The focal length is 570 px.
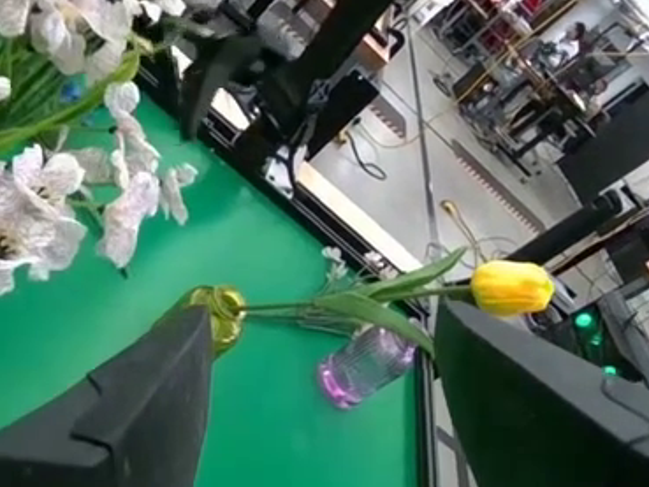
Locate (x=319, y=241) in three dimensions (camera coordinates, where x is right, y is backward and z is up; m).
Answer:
(-0.012, -0.885, 0.003)

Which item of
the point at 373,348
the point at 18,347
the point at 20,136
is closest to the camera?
the point at 20,136

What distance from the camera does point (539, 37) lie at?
18.879 feet

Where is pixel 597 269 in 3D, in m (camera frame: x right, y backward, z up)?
(2.152, -4.787, -0.208)

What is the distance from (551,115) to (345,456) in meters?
5.963

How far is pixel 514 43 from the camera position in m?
5.823

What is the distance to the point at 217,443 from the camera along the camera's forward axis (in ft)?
1.656

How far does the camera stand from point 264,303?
688mm

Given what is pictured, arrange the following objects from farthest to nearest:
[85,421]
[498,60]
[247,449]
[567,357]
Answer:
[498,60] → [247,449] → [567,357] → [85,421]

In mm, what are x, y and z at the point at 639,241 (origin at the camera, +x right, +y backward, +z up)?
(2263, -4377, 15)

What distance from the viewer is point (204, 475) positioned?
0.475m

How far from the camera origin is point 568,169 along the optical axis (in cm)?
597.4

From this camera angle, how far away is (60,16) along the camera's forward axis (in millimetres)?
186

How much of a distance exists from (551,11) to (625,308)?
3.127 meters

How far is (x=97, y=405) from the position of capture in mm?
63

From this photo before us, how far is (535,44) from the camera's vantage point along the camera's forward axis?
5.783 m

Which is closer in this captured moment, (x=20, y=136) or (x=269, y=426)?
(x=20, y=136)

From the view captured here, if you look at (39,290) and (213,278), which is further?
(213,278)

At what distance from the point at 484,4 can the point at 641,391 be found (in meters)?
6.360

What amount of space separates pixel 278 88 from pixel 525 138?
577.5 centimetres

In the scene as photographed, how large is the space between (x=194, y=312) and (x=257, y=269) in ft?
2.059

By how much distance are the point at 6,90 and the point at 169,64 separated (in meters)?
0.612

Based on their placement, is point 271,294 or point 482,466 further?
point 271,294
